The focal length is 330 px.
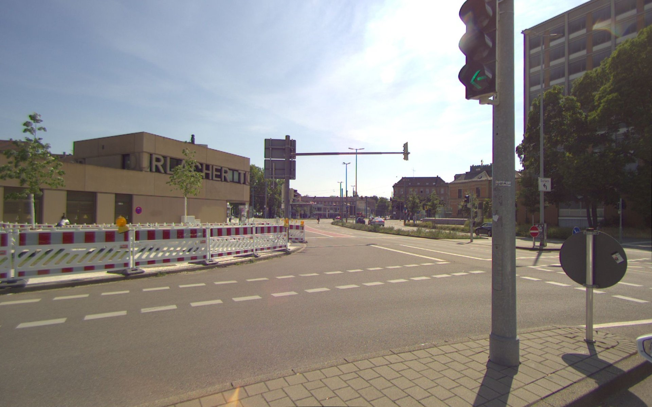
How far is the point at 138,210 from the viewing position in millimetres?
25216

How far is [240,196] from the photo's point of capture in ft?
118

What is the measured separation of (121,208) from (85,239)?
63.2 feet

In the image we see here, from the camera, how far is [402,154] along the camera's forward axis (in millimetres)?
22577

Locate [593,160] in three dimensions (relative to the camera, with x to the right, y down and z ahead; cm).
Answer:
(2535, -415, 3206)

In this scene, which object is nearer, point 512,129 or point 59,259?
point 512,129

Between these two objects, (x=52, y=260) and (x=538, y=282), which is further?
(x=52, y=260)

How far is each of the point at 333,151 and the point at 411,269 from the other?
12.9 meters

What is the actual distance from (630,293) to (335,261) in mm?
7000

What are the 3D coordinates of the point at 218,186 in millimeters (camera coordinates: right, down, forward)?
(-10863, -1838, 32929)

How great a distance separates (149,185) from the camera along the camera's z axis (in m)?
26.1

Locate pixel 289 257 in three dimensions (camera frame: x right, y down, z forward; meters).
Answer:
(-1.41, 1.79, 12.07)

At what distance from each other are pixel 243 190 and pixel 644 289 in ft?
110

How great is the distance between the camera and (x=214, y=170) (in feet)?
106

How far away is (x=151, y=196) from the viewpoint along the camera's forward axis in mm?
26258

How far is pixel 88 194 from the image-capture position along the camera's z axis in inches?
881

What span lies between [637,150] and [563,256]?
123ft

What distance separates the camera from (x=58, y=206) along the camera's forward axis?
20.5m

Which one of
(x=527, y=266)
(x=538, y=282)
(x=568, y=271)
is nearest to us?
(x=568, y=271)

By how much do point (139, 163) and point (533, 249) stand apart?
26780mm

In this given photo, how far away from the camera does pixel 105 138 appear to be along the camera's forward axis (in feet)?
89.6

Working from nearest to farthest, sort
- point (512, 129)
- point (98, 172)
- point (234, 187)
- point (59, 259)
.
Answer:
point (512, 129) → point (59, 259) → point (98, 172) → point (234, 187)

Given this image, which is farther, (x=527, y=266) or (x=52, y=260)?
(x=52, y=260)
